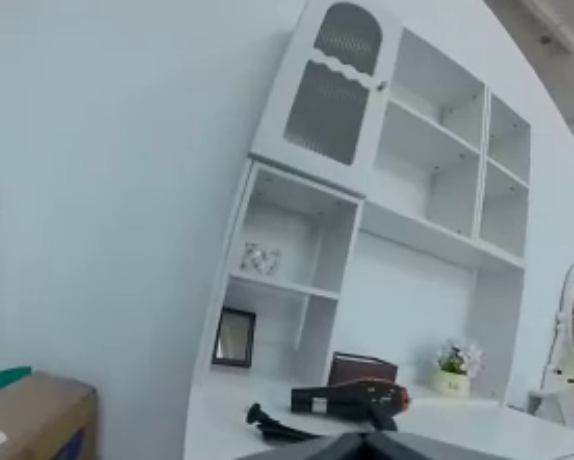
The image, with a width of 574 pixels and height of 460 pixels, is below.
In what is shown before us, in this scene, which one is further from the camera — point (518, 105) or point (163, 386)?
point (518, 105)

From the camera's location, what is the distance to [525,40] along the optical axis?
3.99 metres

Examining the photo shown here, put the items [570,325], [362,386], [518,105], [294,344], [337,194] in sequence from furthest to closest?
[518,105] → [570,325] → [294,344] → [337,194] → [362,386]

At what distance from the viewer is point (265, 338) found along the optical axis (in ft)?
2.94

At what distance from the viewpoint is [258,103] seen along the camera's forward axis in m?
1.02

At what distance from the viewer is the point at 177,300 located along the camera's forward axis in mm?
849

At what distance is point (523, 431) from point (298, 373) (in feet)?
2.09

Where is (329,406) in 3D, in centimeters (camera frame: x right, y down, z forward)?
(7.2, 34.0, 54.3)

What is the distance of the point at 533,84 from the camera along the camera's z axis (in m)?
1.58

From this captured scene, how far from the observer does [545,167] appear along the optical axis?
147.2 cm

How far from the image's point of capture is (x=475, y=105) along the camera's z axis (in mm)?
1039

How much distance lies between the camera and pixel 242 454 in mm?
363

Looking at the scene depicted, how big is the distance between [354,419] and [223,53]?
1.12 meters

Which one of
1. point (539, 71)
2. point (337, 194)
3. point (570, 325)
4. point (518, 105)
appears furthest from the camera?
point (539, 71)

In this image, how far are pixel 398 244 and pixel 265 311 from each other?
532mm

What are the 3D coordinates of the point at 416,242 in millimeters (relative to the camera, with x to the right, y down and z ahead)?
(440, 35, 1011)

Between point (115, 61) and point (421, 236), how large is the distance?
110.5cm

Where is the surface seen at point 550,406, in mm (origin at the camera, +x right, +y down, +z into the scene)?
(1257, 842, 1030)

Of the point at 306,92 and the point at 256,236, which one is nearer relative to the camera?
the point at 306,92

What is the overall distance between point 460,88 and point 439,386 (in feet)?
3.68

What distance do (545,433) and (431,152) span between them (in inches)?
38.00

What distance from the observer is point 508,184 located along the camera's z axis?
1.02m

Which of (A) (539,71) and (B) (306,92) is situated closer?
(B) (306,92)
